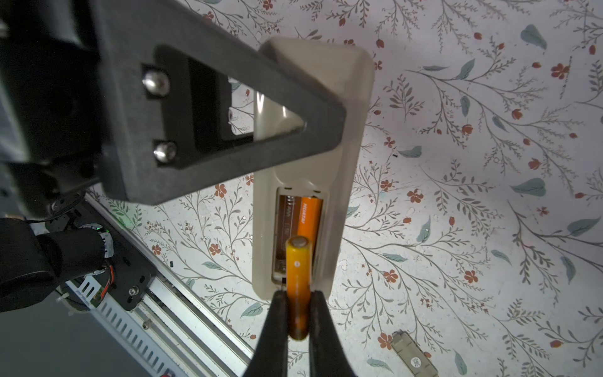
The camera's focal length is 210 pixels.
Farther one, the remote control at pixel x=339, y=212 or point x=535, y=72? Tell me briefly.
point x=535, y=72
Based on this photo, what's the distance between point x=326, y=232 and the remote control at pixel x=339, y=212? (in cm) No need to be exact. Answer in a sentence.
They're about 1 centimetre apart.
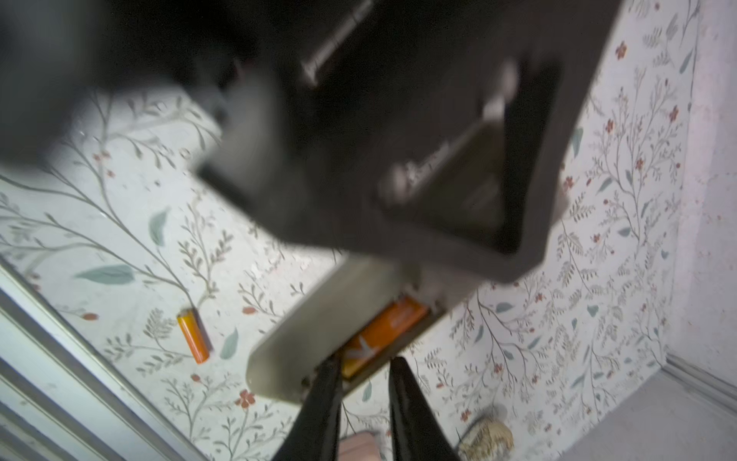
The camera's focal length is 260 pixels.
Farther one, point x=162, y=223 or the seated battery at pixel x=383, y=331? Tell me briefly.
point x=162, y=223
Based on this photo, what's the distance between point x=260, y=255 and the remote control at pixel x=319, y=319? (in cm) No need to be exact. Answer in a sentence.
They're about 15 centimetres apart.
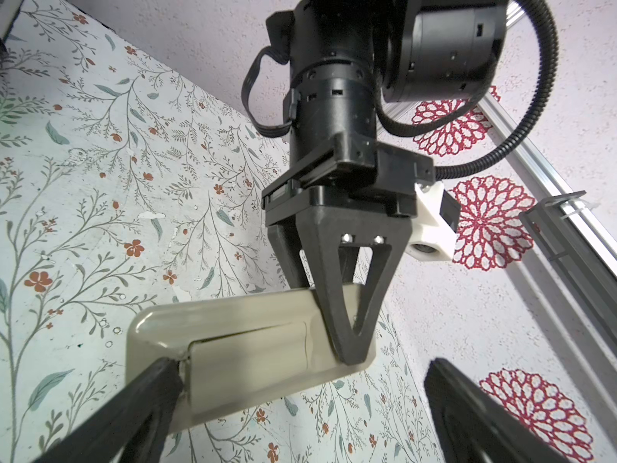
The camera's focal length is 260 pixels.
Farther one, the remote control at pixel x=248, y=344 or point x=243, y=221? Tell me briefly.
point x=243, y=221
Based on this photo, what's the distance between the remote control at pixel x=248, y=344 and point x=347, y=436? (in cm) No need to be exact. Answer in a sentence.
They're about 36 centimetres apart.
